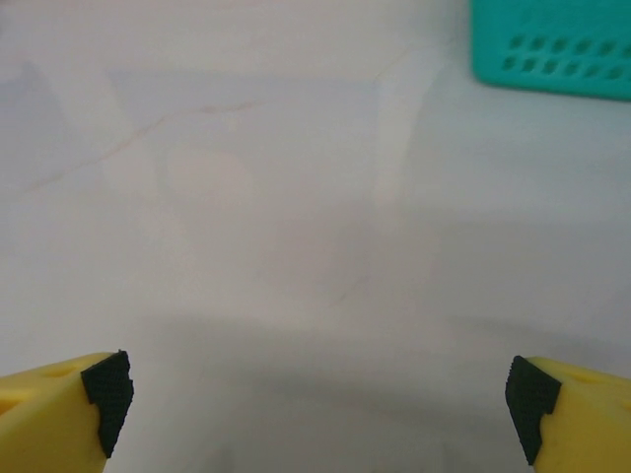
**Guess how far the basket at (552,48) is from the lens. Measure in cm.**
20.2 centimeters

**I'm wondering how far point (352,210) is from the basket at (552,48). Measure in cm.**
14.0 centimeters

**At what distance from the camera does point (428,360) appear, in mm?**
135 millimeters

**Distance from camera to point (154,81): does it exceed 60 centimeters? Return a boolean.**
False

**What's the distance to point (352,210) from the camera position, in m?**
0.182 meters

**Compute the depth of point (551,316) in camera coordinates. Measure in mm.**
142 millimeters

